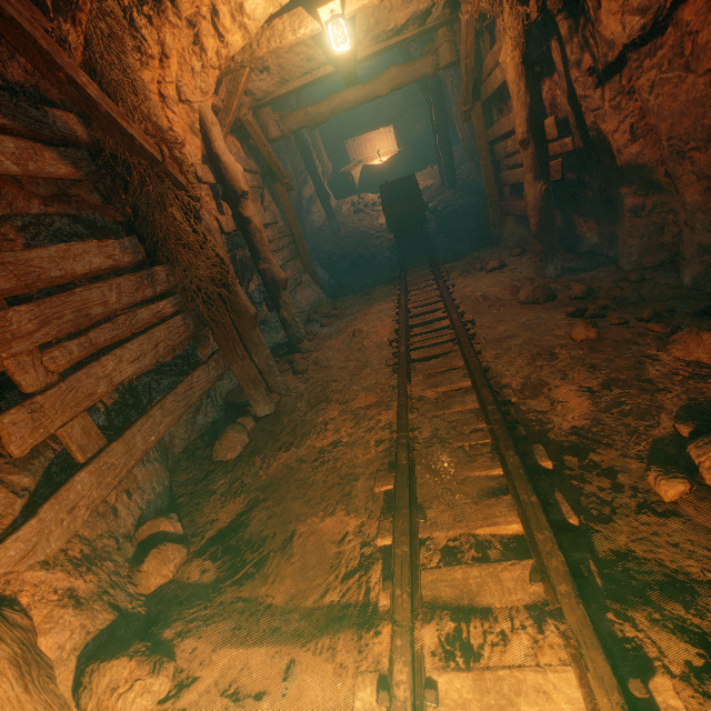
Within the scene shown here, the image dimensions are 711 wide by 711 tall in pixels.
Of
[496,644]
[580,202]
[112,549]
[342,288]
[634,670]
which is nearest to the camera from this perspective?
[634,670]

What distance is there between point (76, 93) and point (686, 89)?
193 inches

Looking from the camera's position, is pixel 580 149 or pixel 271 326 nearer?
pixel 580 149

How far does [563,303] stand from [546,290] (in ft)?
0.96

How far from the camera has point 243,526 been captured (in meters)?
2.66

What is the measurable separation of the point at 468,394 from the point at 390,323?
8.64 feet

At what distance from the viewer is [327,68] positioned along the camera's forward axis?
251 inches

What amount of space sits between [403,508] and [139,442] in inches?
78.6

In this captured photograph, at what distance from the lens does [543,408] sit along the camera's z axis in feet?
9.11

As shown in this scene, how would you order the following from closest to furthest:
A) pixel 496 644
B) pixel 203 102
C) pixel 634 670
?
pixel 634 670, pixel 496 644, pixel 203 102

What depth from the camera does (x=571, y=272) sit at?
5387 mm

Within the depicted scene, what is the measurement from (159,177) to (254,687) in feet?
12.9

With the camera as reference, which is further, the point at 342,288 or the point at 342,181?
the point at 342,181

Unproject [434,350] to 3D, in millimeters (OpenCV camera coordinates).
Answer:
(942, -59, 4215)

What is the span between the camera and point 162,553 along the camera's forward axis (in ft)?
8.05

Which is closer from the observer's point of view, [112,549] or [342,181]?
[112,549]

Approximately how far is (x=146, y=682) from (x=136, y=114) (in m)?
4.15

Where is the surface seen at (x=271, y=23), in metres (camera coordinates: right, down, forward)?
(-1.11, -4.38, 4.70)

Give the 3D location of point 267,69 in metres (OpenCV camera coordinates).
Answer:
(-1.51, -4.90, 6.09)

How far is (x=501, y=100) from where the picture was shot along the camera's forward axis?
6586 millimetres

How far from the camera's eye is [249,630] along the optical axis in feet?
6.17

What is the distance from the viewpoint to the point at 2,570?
1.72m

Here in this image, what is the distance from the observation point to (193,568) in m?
2.44
